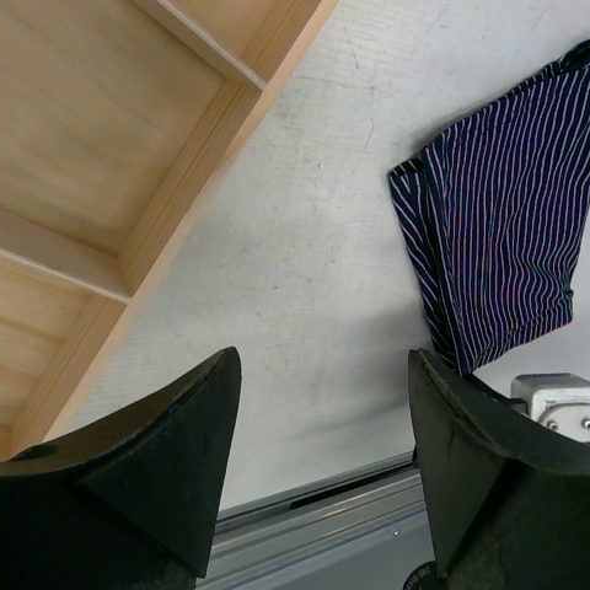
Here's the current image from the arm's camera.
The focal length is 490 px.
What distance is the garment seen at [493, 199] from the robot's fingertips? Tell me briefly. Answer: approx 259 millimeters
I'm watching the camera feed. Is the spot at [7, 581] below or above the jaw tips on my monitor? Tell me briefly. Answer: In the picture, the spot at [7, 581] is below the jaw tips.
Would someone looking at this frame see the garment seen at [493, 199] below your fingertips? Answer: no
